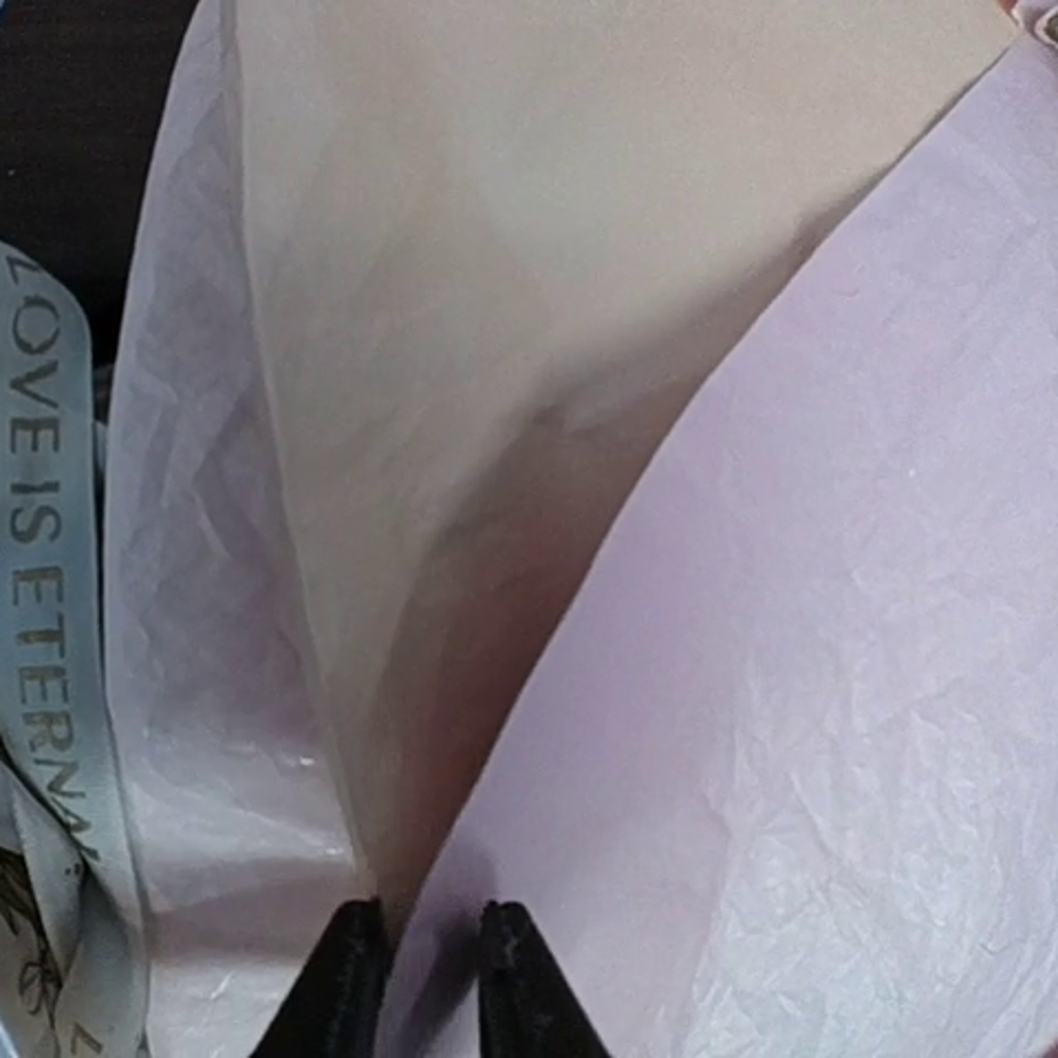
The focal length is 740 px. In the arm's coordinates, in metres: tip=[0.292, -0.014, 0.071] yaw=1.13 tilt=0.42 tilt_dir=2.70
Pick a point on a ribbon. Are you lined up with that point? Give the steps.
Ribbon: at (31, 552)
Spot straight below the gripper: (431, 809)
Gap right in the picture: about -0.077 m
Gap up in the picture: about 0.052 m
Picture right, in the arm's axes = (cos(yaw), sin(yaw)) = (cos(1.13), sin(1.13)) = (0.427, 0.904)
Picture up, in the arm's axes = (-sin(yaw), cos(yaw)) = (-0.904, 0.427)
Move = gap right * picture right + gap up * picture up = -0.077 * (0.427, 0.904) + 0.052 * (-0.904, 0.427) = (-0.080, -0.047) m
Target = tip + move = (0.292, -0.014) + (-0.080, -0.047) = (0.212, -0.061) m
Distance to move = sqrt((-0.080)^2 + (-0.047)^2) = 0.093 m
Lined up (within 0.02 m)? 0.093 >= 0.02, so no
